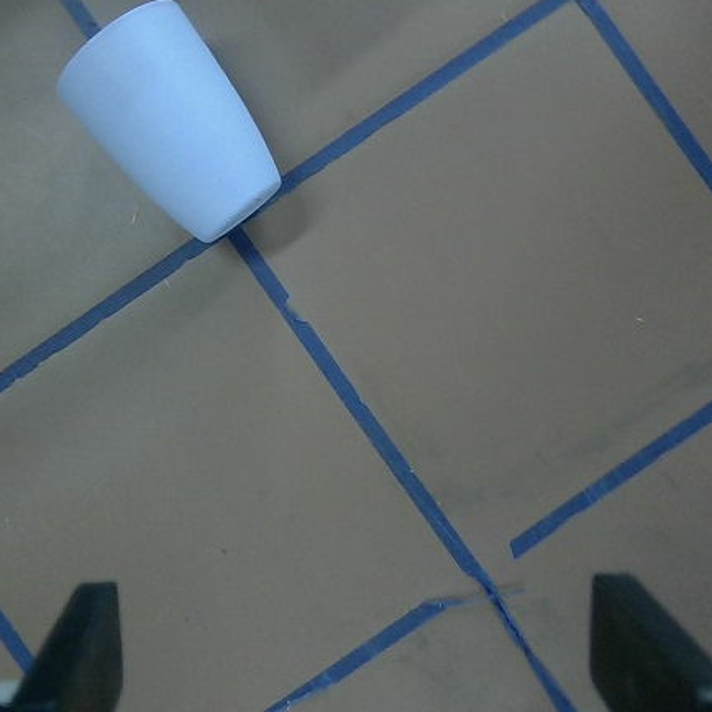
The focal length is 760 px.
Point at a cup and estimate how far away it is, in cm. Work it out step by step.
Pixel: (146, 84)
Endpoints: (102, 31), (252, 211)
Apparent span = sqrt((252 - 102)**2 + (211 - 31)**2) = 234 px
Physical span ~ 11.1 cm
Distance = focal length * physical span / apparent span = 760 * 11.1 / 234 = 36.1 cm
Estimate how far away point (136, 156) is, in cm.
38.1
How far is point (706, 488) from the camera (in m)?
0.43
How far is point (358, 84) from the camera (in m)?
0.43
